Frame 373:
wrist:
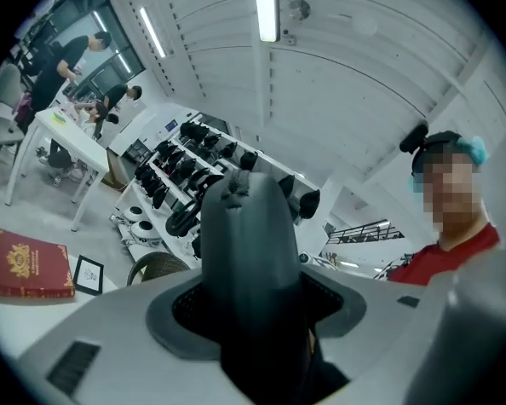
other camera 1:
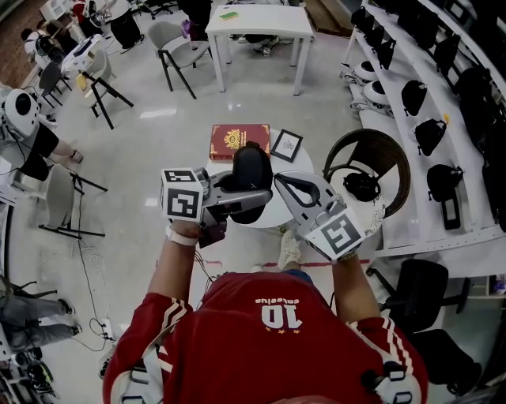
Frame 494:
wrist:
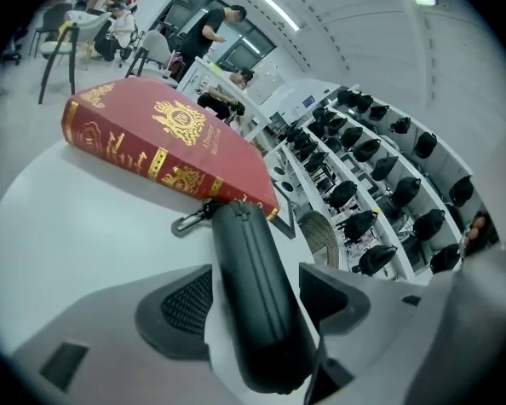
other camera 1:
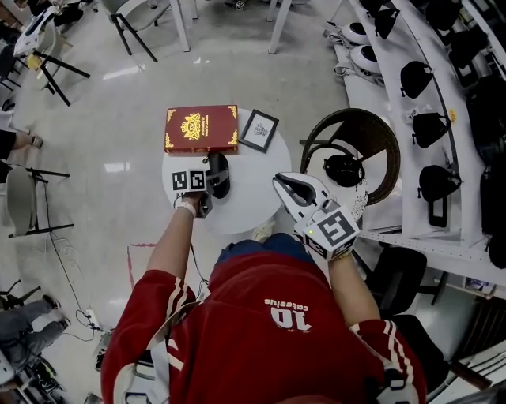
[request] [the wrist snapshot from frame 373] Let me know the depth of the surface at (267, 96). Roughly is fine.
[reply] 1.6 meters
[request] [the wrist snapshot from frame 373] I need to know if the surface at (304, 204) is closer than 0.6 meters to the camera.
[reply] Nope
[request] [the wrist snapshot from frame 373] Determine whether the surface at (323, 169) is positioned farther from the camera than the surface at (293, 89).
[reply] Yep
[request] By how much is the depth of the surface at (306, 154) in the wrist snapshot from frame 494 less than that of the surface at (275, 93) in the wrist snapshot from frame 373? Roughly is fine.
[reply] 0.3 meters
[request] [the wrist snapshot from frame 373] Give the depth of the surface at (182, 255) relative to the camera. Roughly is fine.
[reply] 1.0 meters
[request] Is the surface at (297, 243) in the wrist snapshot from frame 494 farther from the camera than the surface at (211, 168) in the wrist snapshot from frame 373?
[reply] Nope
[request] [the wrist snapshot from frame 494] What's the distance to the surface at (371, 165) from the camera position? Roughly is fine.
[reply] 1.2 meters
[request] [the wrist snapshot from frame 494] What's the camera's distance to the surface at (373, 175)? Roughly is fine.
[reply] 0.8 meters
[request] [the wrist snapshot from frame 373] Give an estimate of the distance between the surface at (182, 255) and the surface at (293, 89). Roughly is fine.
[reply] 2.3 meters
